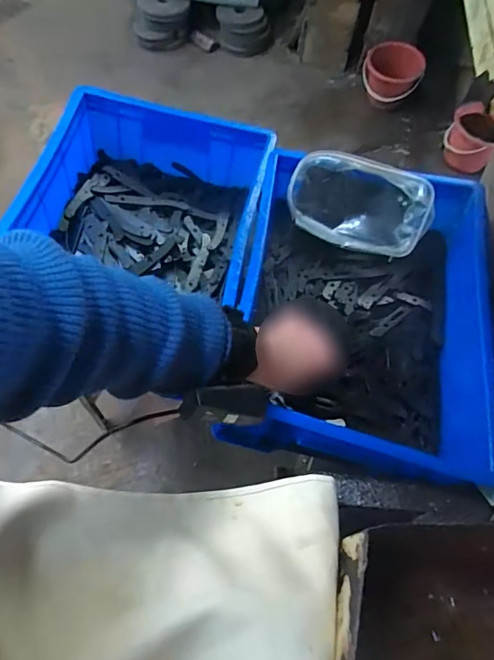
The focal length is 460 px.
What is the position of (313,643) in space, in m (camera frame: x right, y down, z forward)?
(0.048, 0.227, 0.334)

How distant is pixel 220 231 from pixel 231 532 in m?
0.45

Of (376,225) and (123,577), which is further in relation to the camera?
(376,225)

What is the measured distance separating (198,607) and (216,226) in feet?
1.74

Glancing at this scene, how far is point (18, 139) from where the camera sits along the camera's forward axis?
6.006ft

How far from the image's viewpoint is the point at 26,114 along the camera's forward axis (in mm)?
1793

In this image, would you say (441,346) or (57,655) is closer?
(57,655)

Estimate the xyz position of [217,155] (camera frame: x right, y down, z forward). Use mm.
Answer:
(-47, -281, 744)

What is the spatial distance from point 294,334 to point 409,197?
29.0 centimetres

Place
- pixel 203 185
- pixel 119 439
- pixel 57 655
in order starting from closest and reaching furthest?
pixel 57 655
pixel 203 185
pixel 119 439

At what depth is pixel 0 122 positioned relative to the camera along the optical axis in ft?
5.96

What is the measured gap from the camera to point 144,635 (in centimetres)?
31.0

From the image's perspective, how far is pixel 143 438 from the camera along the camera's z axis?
1.20 metres

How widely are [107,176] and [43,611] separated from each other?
1.907ft

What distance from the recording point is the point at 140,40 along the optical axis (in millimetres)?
2028

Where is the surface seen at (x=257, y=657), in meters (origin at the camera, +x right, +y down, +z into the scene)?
(0.008, 0.229, 0.323)

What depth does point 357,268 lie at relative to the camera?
66.9 cm

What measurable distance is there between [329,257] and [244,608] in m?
0.48

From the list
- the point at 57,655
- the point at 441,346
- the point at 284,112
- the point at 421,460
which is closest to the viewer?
the point at 57,655

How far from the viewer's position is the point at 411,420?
1.919ft

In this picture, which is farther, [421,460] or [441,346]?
[441,346]

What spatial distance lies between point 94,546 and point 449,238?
1.996 feet

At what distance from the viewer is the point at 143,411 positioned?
1.23 m
